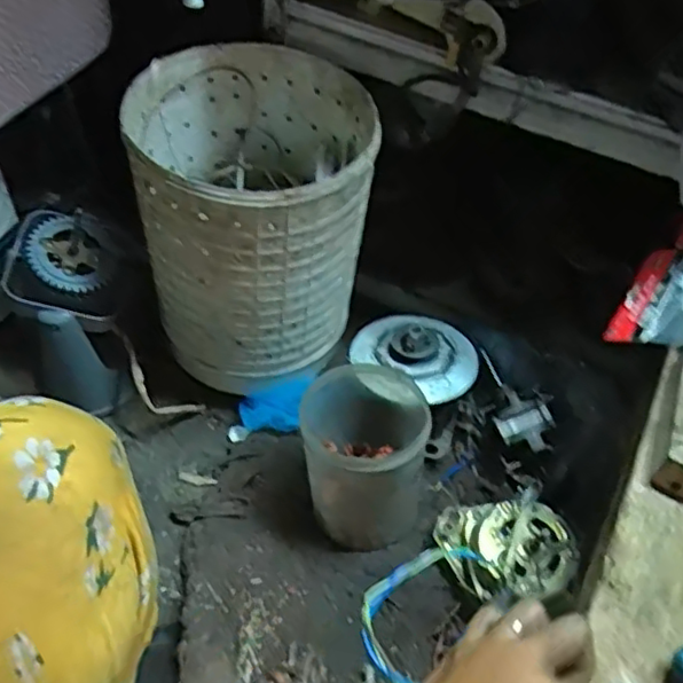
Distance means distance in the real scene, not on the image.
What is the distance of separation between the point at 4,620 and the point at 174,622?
46.6 cm

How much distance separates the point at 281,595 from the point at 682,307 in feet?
1.68

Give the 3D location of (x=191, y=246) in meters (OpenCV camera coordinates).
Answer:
(-0.156, -0.098, 0.728)

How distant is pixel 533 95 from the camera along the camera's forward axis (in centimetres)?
73.0

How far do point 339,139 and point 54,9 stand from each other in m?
0.36

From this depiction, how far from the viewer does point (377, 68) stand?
2.600 feet

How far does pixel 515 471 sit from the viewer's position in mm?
858

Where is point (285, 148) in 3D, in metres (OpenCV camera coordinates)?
(-0.072, -0.245, 0.901)

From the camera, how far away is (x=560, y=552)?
75.9 cm

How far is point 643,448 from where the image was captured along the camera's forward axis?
1.866 ft

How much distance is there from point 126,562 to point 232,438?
0.56m

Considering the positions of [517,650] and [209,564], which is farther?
[209,564]

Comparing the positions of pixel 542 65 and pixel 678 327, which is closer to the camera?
pixel 678 327

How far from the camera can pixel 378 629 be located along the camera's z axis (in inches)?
30.56

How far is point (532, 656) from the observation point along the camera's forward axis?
1.310ft

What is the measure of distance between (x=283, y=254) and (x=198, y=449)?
32.8 centimetres

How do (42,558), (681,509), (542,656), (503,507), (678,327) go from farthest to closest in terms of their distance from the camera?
(503,507), (678,327), (681,509), (542,656), (42,558)

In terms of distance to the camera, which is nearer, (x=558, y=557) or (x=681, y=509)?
(x=681, y=509)

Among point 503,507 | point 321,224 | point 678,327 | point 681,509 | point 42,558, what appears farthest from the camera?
point 503,507

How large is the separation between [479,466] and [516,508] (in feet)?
0.43

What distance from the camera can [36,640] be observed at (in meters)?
0.32

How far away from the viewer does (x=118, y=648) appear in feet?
1.17

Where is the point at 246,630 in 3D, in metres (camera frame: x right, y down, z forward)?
(-0.102, 0.313, 0.745)
